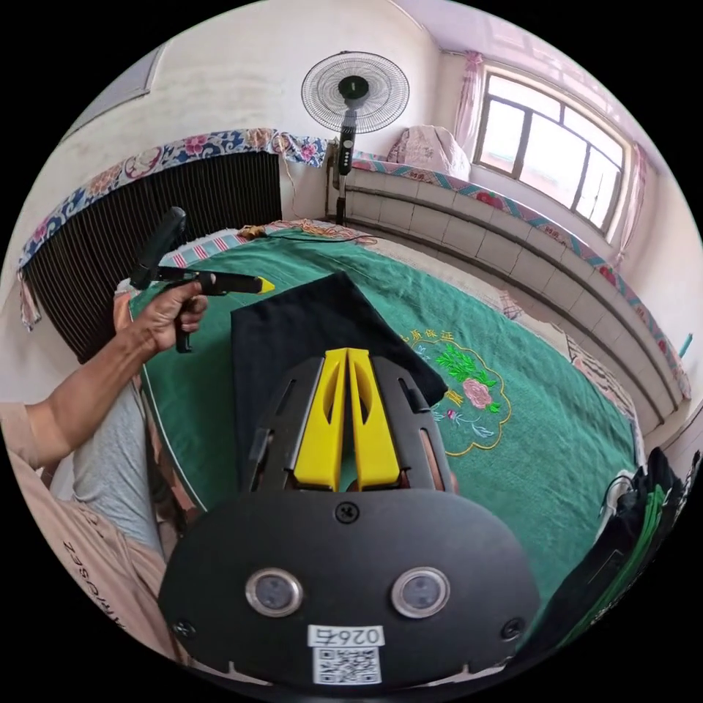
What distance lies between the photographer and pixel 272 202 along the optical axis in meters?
2.126

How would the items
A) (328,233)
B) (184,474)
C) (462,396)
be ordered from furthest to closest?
(328,233)
(462,396)
(184,474)

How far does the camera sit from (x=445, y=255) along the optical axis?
263.0 cm

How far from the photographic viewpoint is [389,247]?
1.818m

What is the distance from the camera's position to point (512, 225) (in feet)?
5.946

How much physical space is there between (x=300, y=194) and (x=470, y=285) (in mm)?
2723

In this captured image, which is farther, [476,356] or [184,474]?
[476,356]

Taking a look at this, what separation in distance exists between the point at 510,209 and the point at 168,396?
3585 millimetres

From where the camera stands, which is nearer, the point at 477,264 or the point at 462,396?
the point at 462,396

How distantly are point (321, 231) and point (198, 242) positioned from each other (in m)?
1.306

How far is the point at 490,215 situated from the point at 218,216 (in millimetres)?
3298

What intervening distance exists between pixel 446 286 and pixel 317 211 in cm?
281.2

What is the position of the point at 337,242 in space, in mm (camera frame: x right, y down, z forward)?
(-126, -1069, 1699)

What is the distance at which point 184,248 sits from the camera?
1.485m

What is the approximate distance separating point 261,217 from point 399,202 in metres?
1.973

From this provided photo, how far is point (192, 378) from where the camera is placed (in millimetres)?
738

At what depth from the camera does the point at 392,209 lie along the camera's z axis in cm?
265.1

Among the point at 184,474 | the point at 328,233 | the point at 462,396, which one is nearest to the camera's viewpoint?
the point at 184,474

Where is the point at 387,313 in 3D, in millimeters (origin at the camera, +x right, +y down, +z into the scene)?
(203, -264, 1135)

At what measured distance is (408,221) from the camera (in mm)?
2639

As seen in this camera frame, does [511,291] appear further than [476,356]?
Yes

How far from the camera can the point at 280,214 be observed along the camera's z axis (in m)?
2.331

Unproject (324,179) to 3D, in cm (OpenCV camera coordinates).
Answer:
(-44.7, -298.1, 262.6)
